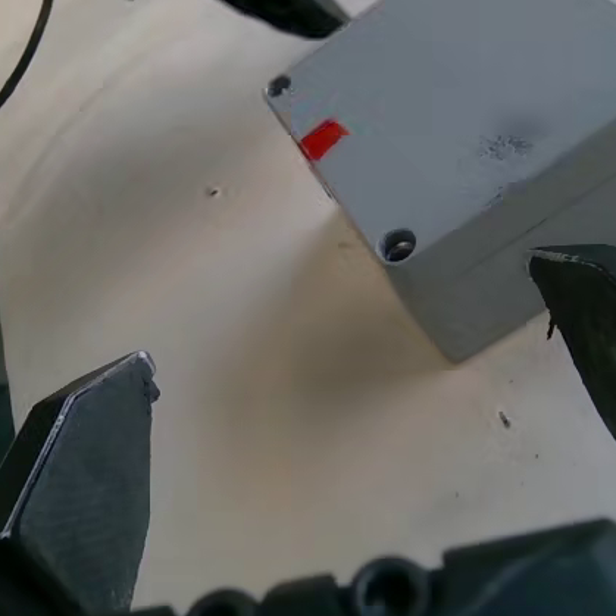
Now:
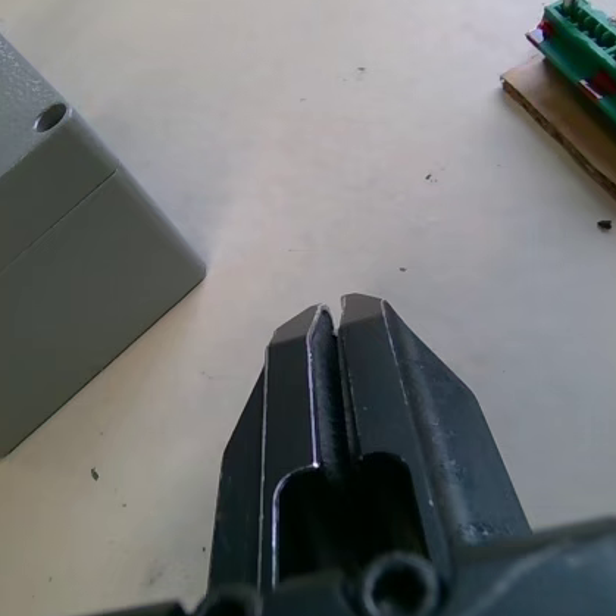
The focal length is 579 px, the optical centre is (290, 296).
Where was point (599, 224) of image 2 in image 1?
out of view
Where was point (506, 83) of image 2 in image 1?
out of view
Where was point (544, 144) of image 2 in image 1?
out of view
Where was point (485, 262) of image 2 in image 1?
out of view
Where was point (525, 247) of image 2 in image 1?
out of view
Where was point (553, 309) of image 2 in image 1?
out of view
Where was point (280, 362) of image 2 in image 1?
on the gripper
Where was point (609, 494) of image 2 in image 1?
out of view
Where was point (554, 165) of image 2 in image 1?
out of view
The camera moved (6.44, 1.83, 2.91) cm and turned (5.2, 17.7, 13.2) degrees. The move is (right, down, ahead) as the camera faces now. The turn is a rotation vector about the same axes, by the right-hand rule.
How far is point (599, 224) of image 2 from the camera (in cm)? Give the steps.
Match in image 1: out of view, so can't triangulate
Depth ~ 11.6 cm
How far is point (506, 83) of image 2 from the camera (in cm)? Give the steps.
Match in image 1: out of view, so can't triangulate
Depth ~ 14.2 cm
